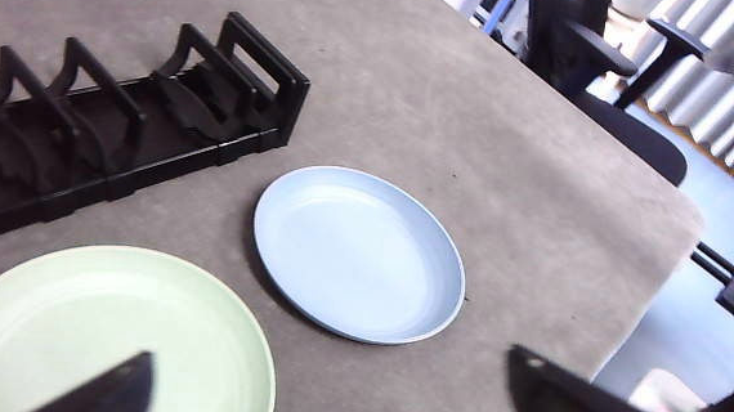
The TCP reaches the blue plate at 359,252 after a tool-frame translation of 2.6cm right, 12.0cm down and 38.9cm forward.
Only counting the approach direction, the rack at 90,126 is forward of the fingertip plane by 37.6cm.
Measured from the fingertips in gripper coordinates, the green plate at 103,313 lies 15.8cm left, 11.2cm down and 25.0cm forward.
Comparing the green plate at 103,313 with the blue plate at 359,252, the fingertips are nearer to the green plate.
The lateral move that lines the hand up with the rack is 20.0cm left.
